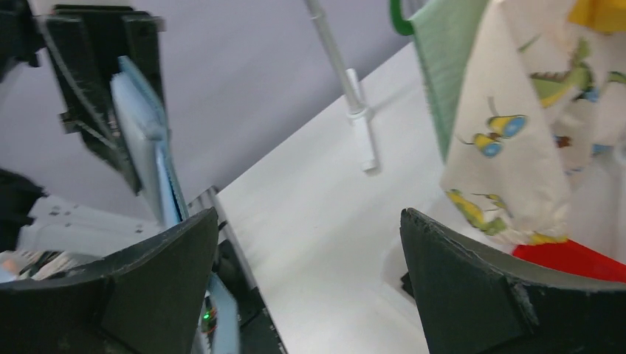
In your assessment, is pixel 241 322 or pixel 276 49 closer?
pixel 241 322

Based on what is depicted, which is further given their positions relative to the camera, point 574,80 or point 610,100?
point 610,100

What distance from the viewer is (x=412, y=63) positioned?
0.792m

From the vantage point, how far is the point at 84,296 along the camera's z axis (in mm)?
62

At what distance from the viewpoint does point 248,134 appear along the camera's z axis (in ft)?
2.698

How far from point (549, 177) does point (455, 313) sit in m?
0.225

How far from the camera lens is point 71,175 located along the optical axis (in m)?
0.679

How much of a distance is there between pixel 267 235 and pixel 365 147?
10.52 inches

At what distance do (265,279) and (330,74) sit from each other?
544 mm

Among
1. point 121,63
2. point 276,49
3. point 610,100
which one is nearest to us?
point 121,63

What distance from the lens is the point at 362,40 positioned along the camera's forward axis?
830mm

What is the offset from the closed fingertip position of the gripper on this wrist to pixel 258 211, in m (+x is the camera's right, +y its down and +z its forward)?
(-0.116, 0.056, 0.555)

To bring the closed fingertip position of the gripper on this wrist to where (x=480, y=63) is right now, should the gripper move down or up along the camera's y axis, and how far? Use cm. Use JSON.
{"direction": "up", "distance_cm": 9.7}

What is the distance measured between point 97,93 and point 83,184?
1.971 feet

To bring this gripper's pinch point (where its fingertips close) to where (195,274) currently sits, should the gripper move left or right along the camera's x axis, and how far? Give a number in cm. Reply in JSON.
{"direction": "left", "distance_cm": 4.2}

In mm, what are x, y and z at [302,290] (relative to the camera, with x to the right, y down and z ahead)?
(-15, 188, 534)

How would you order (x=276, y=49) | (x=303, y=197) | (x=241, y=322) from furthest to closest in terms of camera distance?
(x=276, y=49)
(x=303, y=197)
(x=241, y=322)

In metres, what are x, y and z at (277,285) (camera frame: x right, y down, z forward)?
(-0.059, 0.189, 0.560)

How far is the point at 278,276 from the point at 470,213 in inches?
14.21

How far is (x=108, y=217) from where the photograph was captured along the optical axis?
459mm

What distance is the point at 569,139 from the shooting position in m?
0.292

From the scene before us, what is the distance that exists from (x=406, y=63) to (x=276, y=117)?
357 mm

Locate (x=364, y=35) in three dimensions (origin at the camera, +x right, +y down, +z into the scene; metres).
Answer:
(0.137, -0.371, 0.827)

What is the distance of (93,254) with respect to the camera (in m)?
0.445

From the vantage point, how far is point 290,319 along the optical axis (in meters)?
0.510

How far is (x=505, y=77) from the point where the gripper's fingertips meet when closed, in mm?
171

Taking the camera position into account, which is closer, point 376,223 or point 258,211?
point 376,223
